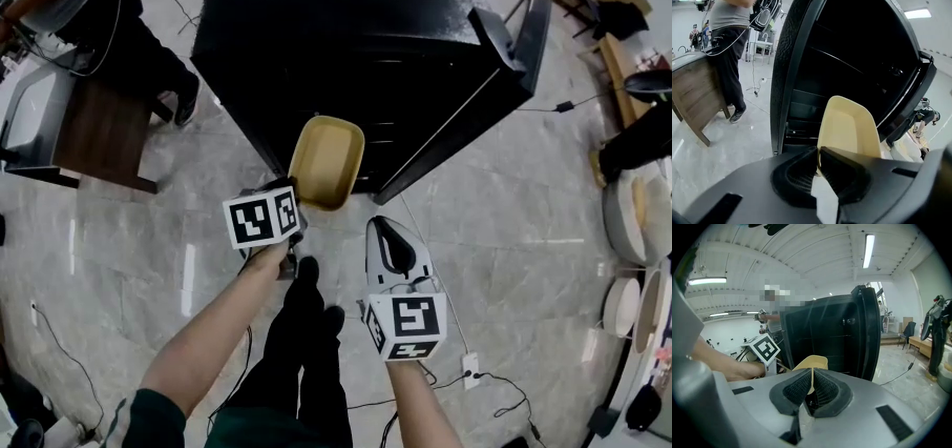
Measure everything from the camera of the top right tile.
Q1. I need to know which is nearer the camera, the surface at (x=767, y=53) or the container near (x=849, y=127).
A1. The container near (x=849, y=127).

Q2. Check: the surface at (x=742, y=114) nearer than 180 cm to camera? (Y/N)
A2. Y.

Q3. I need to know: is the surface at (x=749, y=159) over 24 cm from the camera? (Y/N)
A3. Y.

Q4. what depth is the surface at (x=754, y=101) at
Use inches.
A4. Roughly 44.5 in.

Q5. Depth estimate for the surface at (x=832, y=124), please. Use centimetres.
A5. Roughly 16.7 cm.

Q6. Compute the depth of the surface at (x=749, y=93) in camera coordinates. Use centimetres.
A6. Roughly 120.7 cm.

